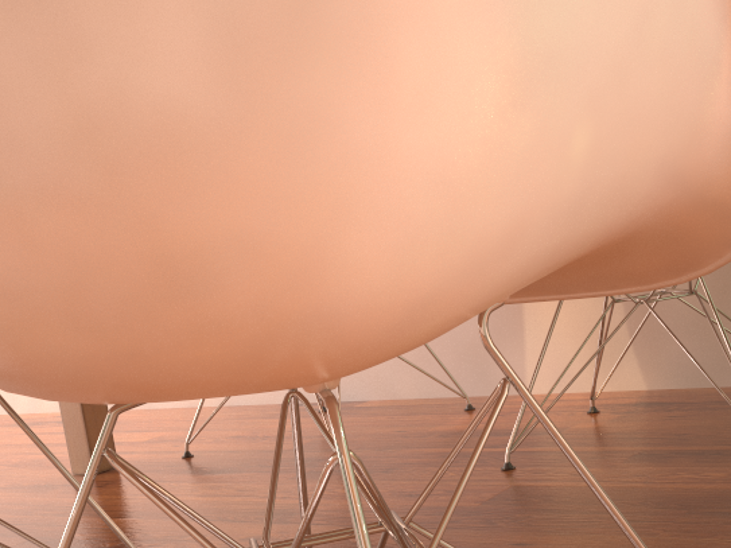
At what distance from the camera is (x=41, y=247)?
1.95ft

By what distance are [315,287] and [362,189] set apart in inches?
2.1

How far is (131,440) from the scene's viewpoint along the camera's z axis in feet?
10.4

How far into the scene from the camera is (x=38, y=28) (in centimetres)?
55

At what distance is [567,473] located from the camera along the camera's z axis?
207cm

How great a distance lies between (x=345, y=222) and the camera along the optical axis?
1.88ft

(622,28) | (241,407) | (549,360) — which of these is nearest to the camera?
(622,28)

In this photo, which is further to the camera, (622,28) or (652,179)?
(652,179)

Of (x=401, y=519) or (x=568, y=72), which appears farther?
(x=401, y=519)

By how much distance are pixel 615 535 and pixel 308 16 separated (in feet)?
4.18

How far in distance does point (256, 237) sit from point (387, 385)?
104 inches

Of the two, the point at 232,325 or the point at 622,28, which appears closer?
the point at 232,325

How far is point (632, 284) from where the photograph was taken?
94 cm

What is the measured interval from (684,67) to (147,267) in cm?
36

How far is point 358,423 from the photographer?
9.52 feet

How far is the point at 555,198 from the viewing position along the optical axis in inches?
26.2

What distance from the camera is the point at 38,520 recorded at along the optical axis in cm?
235

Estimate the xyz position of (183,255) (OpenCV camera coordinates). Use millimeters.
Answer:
(-87, -8, 576)

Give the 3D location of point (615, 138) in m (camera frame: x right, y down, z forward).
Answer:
(0.15, -0.08, 0.70)

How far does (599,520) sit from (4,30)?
4.52 feet

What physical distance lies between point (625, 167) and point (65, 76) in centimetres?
34

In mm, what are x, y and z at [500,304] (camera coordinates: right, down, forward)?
(96, 22, 846)

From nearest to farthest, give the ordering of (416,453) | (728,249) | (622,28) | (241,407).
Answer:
(622,28), (728,249), (416,453), (241,407)
